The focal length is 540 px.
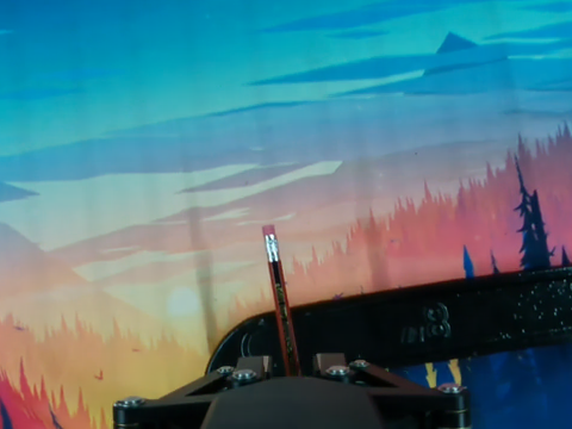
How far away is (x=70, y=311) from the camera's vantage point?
0.353m

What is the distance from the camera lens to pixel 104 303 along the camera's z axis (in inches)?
13.87

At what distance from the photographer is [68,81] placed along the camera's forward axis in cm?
36.5

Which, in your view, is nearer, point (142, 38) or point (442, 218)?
point (442, 218)

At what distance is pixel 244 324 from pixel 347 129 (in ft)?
0.464

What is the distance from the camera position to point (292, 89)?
35.5 centimetres

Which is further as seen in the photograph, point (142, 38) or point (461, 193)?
point (142, 38)

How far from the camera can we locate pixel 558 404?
32.9cm

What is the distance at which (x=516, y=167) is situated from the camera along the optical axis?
1.118ft

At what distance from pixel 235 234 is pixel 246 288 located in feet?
0.119

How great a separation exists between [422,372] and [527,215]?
0.119 metres

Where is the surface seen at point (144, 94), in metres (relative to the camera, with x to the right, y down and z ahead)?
(-0.094, -0.079, 0.361)

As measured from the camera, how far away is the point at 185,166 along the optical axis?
1.168ft

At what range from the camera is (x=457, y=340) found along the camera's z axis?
1.067 ft

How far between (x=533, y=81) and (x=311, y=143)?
14.7 cm

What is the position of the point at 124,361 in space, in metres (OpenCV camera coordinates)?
(-0.104, 0.095, 0.348)

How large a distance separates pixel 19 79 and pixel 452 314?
321 millimetres

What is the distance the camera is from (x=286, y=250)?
0.348 meters

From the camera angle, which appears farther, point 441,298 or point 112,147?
point 112,147

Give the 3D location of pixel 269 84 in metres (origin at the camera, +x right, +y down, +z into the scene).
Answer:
(-0.011, -0.086, 0.356)

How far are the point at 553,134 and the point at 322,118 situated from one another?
14.7 cm
